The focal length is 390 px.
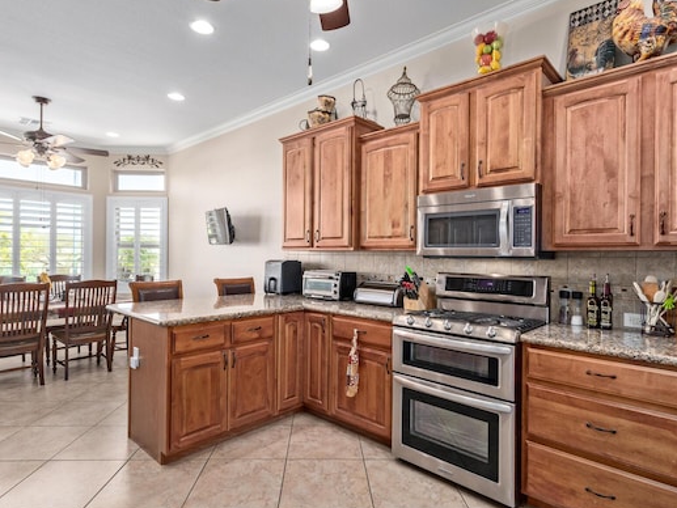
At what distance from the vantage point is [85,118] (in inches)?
192

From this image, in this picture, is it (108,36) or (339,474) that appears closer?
(339,474)

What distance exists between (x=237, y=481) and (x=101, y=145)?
19.4 feet

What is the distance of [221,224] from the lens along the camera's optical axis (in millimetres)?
4773

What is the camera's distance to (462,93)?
2566 millimetres

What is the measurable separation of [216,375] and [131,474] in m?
0.72

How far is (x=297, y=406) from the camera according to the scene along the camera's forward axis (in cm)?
316

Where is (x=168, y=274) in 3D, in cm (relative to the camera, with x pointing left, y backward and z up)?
(278, -621, -33)

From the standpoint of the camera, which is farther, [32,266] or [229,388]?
[32,266]

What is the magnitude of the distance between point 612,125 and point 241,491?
2.82 metres

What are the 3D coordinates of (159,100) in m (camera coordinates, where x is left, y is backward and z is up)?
(2.06, -4.33, 1.76)

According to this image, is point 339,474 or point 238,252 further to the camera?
point 238,252

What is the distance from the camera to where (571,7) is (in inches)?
99.0

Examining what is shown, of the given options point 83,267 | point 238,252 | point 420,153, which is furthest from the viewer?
point 83,267

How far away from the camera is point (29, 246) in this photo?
5.44m

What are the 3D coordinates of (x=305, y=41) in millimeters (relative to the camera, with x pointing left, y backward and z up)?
(271, -3114, 1730)

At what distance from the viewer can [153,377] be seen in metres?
2.40

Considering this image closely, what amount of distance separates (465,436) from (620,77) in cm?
209

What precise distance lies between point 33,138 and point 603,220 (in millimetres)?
5163

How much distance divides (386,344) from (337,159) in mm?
1604

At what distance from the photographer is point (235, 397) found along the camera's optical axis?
2.68 metres

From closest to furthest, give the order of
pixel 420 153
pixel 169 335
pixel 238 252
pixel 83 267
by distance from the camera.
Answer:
pixel 169 335
pixel 420 153
pixel 238 252
pixel 83 267

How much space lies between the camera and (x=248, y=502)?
207cm
